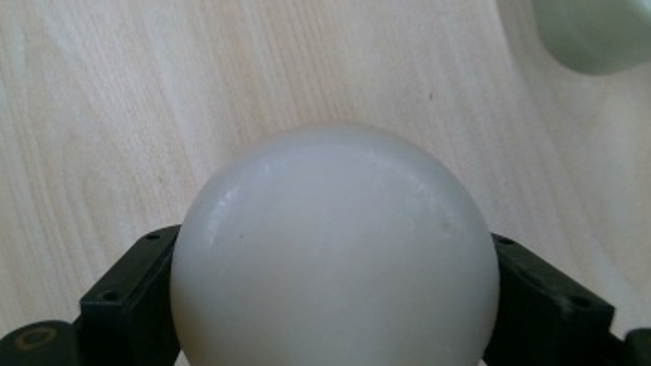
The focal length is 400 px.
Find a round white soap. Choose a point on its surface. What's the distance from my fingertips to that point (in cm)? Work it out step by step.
Where the fingertips would meet: at (314, 243), depth ≈ 11.2 cm
Round white soap: at (335, 280), depth ≈ 6.9 cm
Forward = object depth - fingertip depth = 6.9 - 11.2 = -4.3 cm
Right of the fingertips ≈ 0.0 cm
Down from the fingertips ≈ 0.4 cm
Distance = √(forward² + right² + down²) = √((-4.3)² + 0.0² + 0.4²) = 4.3 cm
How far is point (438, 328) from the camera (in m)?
0.070
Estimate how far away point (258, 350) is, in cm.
7.2
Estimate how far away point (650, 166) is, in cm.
13.0
